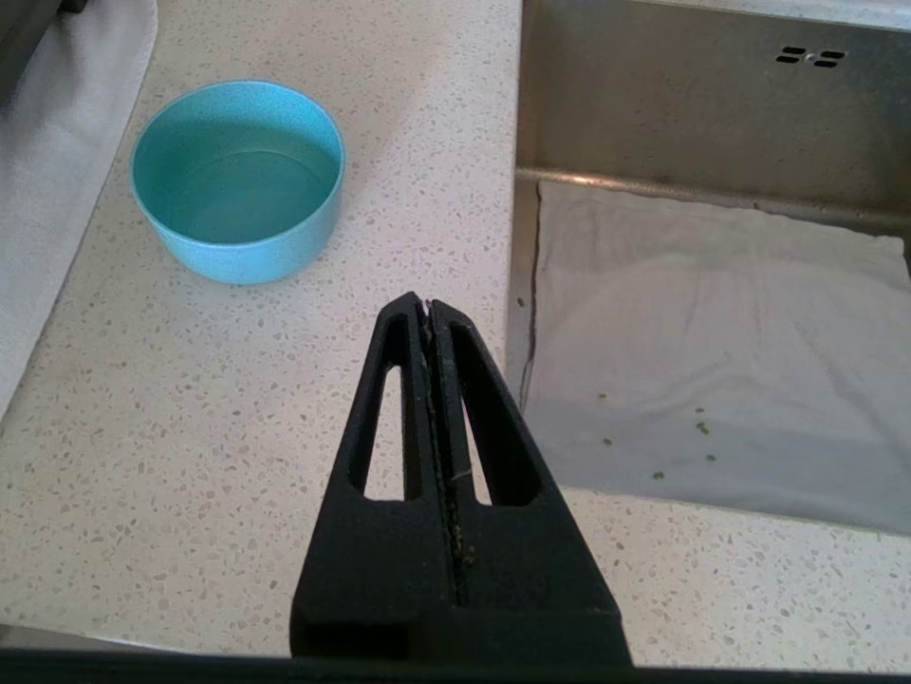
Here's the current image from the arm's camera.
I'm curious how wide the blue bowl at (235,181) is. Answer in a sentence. To fit around the blue bowl at (235,181), the fingers should spread 0.110 m.
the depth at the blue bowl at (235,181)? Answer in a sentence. As far as I can tell, the blue bowl at (235,181) is 0.355 m from the camera.
